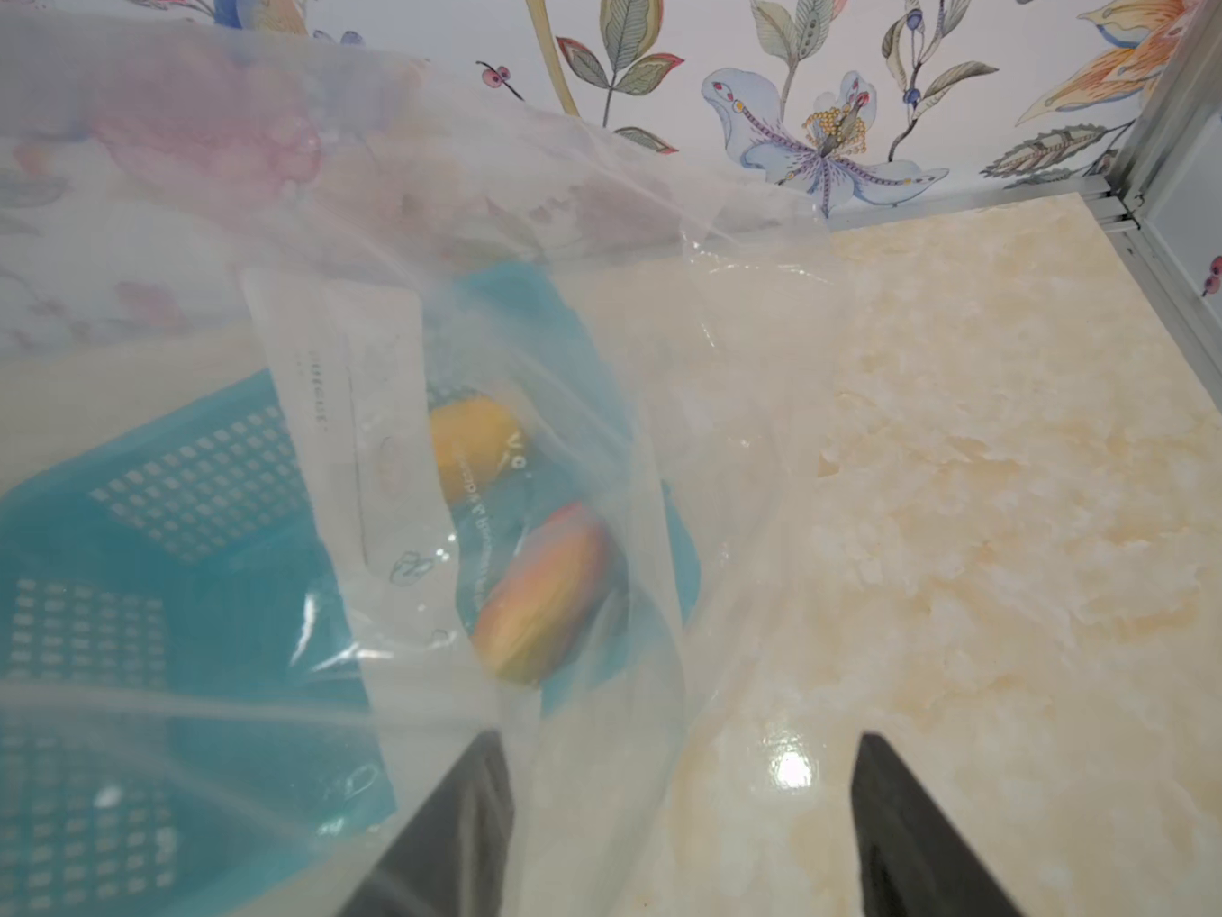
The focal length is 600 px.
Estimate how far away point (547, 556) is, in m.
0.360
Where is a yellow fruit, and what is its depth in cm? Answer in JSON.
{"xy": [540, 603], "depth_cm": 34.7}
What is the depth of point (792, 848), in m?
0.319
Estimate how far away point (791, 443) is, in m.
0.439
